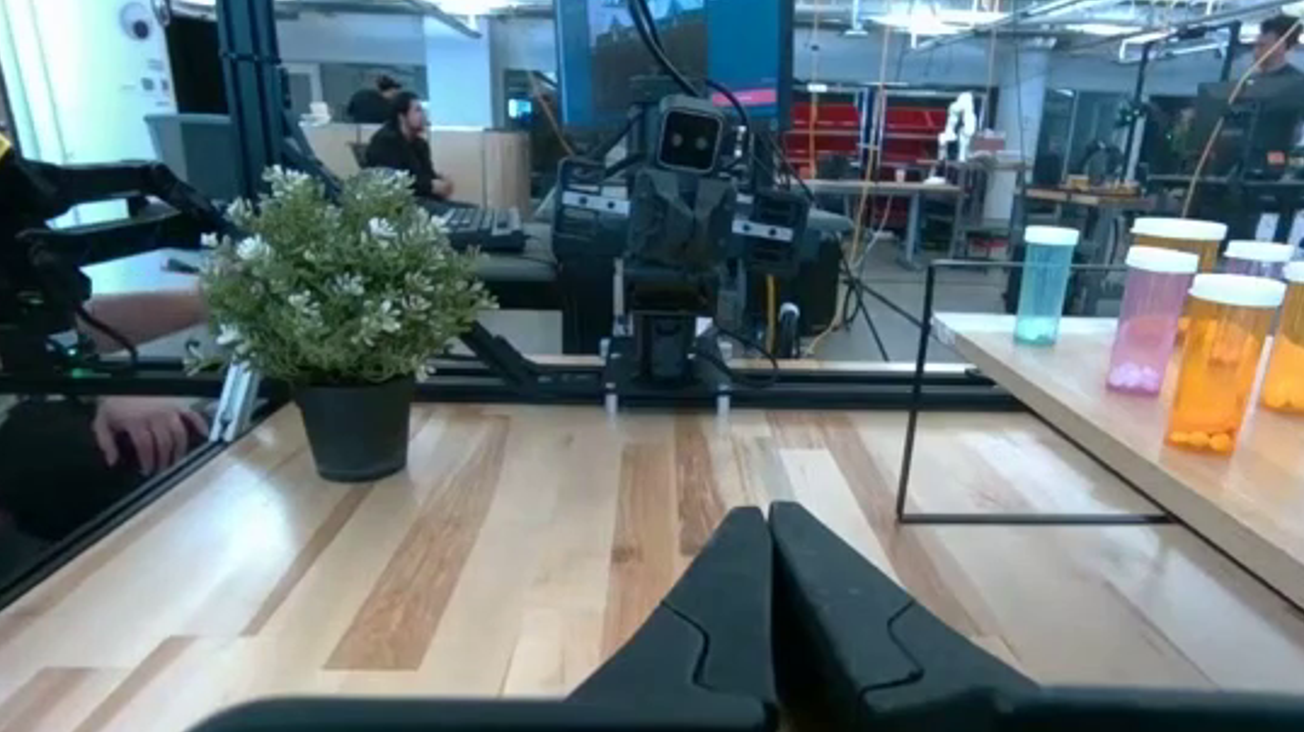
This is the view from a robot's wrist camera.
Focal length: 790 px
**would the orange bottle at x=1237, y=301 travel farther from the camera or closer to it on its way to the potted plant?
A. farther
B. closer**
A

**which direction does the potted plant need to be dragged to reach the orange bottle, right or left?
A. right
B. left**
A

